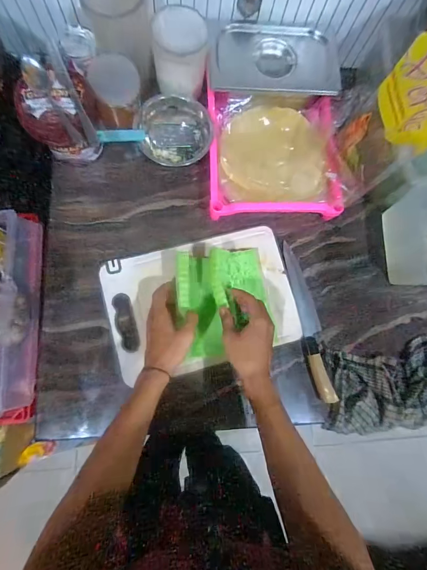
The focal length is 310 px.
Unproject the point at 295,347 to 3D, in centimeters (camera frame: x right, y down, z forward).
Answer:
(16.3, 12.4, 60.6)

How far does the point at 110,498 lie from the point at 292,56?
31.49 inches

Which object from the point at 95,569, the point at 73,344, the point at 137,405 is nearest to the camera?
the point at 95,569

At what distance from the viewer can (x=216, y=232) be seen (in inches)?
24.18

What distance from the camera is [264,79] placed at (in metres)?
0.626

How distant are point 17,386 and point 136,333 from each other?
0.761 ft

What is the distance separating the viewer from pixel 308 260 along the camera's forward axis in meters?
0.638

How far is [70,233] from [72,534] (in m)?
0.485

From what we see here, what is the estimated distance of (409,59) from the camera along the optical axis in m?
0.465

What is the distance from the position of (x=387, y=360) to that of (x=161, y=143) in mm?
633

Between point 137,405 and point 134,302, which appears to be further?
point 134,302

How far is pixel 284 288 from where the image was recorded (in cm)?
60.9

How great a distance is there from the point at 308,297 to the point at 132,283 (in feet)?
1.154

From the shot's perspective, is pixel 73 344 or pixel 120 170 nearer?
pixel 73 344

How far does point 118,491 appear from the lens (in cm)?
35.9

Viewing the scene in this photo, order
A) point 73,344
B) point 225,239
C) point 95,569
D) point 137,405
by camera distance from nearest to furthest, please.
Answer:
point 95,569 < point 137,405 < point 73,344 < point 225,239

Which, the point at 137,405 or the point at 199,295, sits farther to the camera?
the point at 199,295

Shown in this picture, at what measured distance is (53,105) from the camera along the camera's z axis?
51.5cm

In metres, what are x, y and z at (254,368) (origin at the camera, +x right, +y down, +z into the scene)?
(0.058, 0.117, 0.426)

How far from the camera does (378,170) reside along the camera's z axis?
0.550m

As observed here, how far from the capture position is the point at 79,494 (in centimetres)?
33.7

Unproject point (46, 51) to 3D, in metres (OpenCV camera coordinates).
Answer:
(-0.348, -0.488, 0.639)

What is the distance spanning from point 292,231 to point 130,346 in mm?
400
